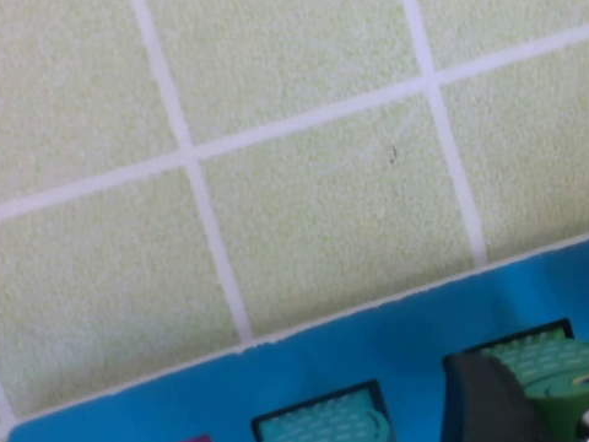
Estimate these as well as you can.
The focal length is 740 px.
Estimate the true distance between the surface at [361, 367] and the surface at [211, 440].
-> 31 millimeters
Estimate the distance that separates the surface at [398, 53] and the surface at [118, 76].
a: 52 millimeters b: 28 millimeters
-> a: 52 millimeters
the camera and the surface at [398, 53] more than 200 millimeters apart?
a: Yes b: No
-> b: No
